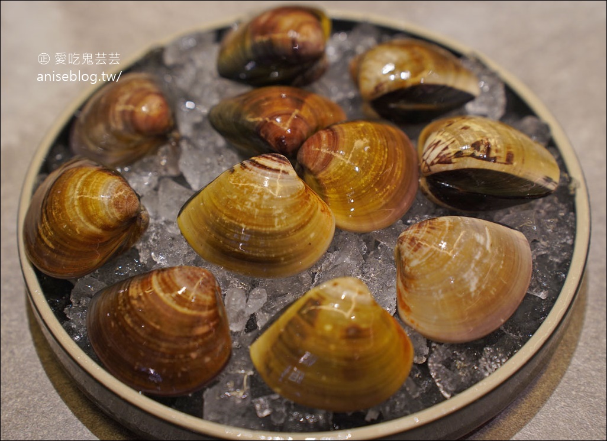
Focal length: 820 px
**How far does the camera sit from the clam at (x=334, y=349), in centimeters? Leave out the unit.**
29.0

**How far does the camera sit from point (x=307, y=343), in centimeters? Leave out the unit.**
29.1

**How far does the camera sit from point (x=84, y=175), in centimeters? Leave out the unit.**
33.0

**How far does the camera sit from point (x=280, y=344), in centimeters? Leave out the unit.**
29.6

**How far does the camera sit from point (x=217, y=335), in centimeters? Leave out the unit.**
30.2

